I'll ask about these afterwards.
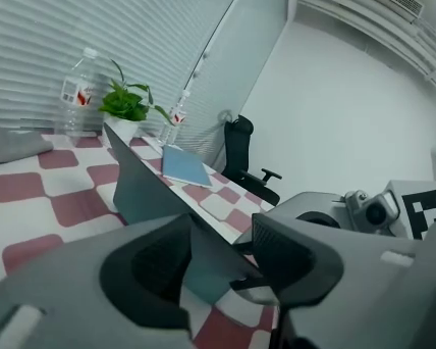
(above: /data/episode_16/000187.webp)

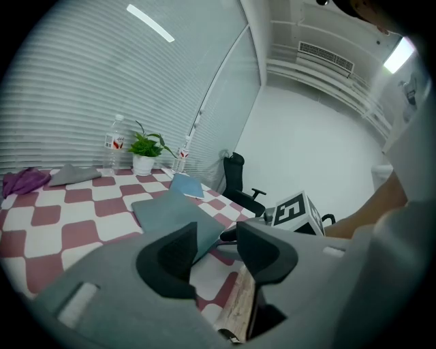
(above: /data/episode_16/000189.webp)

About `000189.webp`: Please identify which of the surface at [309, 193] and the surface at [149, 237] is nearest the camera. The surface at [149, 237].
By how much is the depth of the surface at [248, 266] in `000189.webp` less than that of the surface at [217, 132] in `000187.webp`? 131cm.
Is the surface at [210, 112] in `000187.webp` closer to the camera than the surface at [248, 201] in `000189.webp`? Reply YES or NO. YES.
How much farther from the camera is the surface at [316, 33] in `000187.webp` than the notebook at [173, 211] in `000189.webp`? 92cm.
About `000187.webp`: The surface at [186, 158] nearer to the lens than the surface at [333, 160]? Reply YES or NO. YES.
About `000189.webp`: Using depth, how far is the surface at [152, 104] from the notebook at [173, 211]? 50cm.
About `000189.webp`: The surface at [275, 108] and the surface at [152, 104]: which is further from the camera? The surface at [275, 108].
